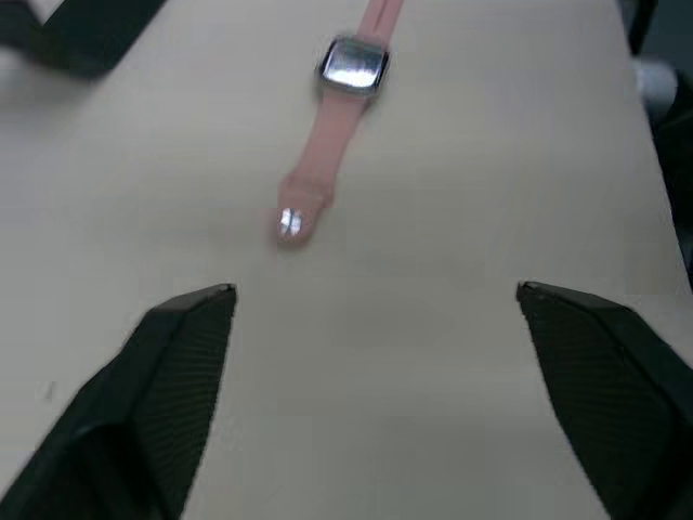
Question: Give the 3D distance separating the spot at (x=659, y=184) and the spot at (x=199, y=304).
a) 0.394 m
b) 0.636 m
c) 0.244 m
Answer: c) 0.244 m

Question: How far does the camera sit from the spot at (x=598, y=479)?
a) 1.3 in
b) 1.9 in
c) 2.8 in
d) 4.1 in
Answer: c) 2.8 in

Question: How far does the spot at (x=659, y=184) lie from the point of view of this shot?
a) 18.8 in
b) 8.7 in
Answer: b) 8.7 in

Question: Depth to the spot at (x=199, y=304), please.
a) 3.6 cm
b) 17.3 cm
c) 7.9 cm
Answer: c) 7.9 cm

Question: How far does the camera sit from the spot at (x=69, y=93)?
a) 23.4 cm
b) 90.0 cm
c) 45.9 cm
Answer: a) 23.4 cm

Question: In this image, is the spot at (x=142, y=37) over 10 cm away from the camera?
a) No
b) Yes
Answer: b) Yes

